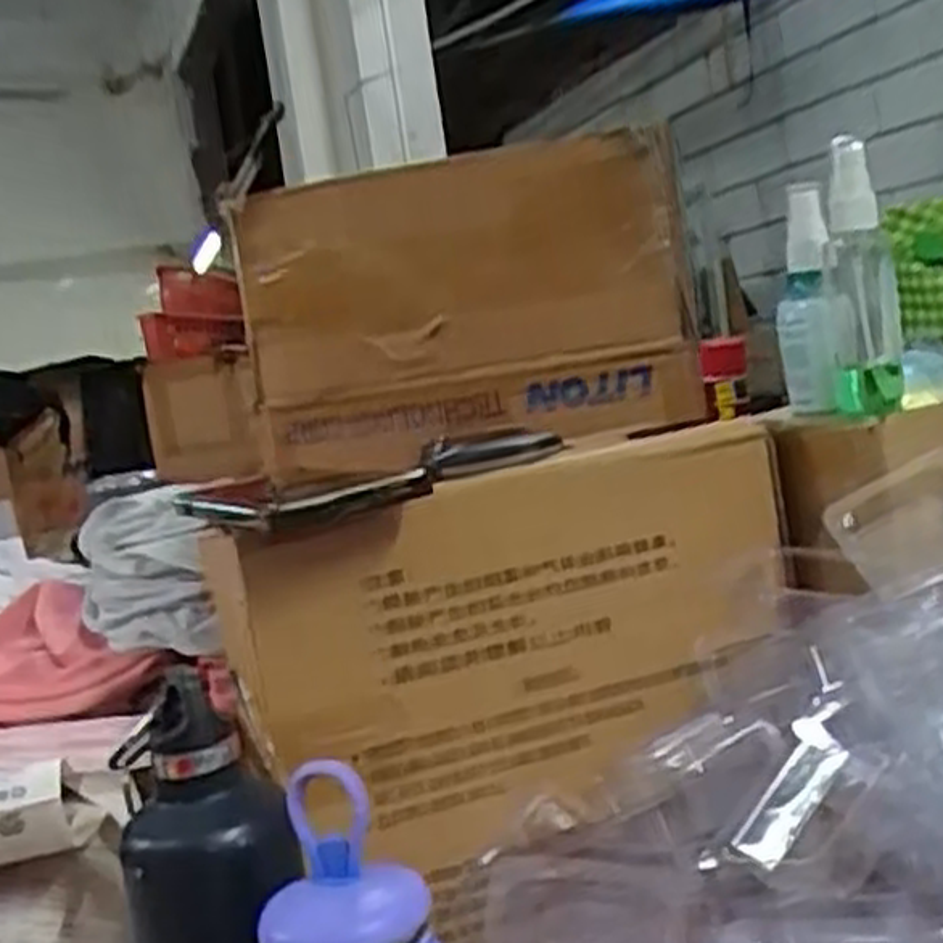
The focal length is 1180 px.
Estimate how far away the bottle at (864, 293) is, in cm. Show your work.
Edges: (848, 135), (872, 415)
True span ≈ 14.2 cm
Span in pixels = sqrt((872 - 848)^2 + (415 - 135)^2) = 281 px
Distance from the camera = focal length * true span / span in pixels = 1180 * 14.2 / 281 = 59.6 cm
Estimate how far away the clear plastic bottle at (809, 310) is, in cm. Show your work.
Edges: (797, 182), (809, 413)
True span ≈ 12.5 cm
Span in pixels = sqrt((809 - 797)^2 + (413 - 182)^2) = 231 px
Distance from the camera = focal length * true span / span in pixels = 1180 * 12.5 / 231 = 63.9 cm
